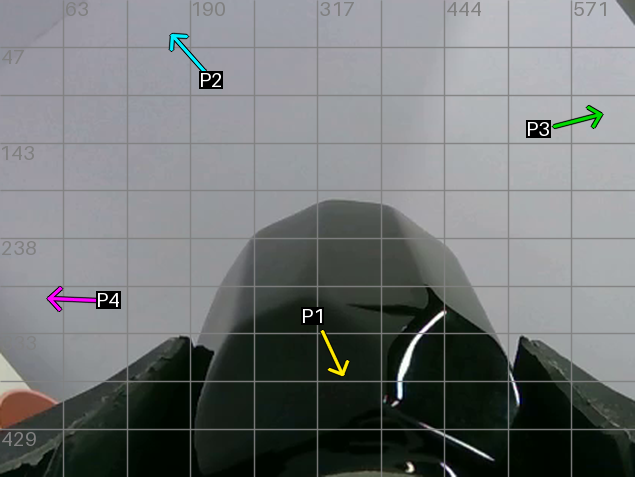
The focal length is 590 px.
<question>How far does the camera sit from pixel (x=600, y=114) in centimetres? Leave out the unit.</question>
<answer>80</answer>
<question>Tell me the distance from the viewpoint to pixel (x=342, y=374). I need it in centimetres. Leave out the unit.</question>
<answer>10</answer>
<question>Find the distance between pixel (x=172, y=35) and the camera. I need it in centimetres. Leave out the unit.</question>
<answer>84</answer>
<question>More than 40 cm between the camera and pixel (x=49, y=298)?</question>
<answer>Yep.</answer>
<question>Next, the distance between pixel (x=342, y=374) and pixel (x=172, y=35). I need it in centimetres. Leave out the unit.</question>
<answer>83</answer>
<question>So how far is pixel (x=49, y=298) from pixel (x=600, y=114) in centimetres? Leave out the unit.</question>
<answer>79</answer>
